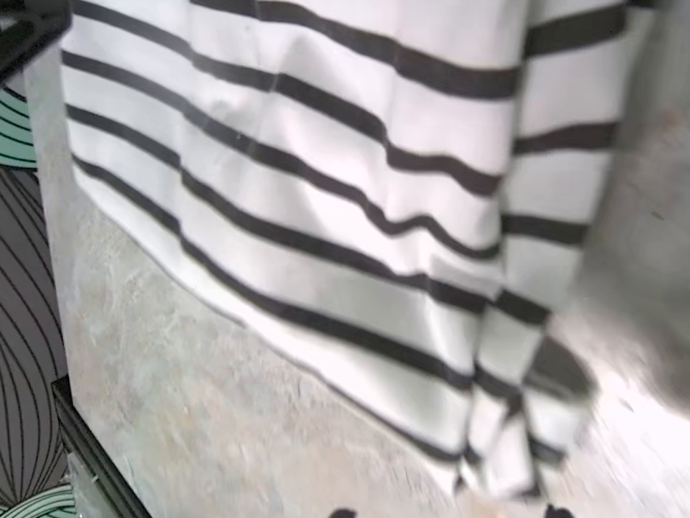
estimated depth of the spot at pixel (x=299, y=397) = 199 millimeters.
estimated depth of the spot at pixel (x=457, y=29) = 101 millimeters.
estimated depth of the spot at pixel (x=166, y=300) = 277 millimeters.
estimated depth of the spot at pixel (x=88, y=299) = 389 millimeters.
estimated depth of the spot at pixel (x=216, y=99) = 173 millimeters.
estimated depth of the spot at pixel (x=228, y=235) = 187 millimeters.
